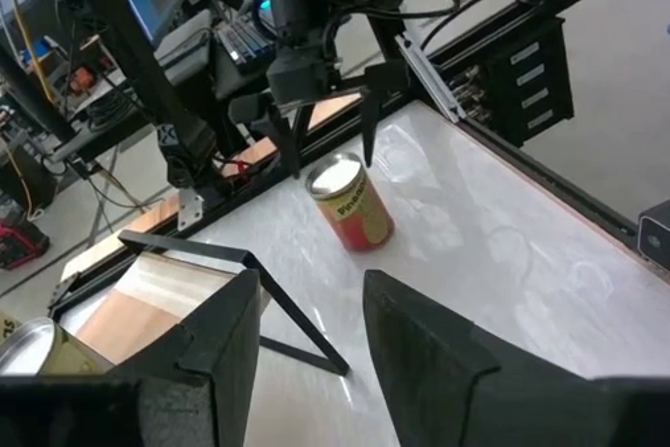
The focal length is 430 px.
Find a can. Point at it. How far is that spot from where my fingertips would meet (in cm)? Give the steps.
Where the fingertips would meet: at (313, 287), depth ~ 11.0 cm
Can: at (338, 183), depth ~ 44.7 cm
Ahead = object depth - fingertip depth = 44.7 - 11.0 = 33.7 cm
Right of the fingertips ~ 5.8 cm
Down from the fingertips ~ -5.0 cm
Distance = sqrt(ahead**2 + right**2 + down**2) = sqrt(33.7**2 + 5.8**2 + (-5.0)**2) = 34.6 cm
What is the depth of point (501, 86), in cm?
67.1
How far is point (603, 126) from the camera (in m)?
1.466
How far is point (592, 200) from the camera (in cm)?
39.7
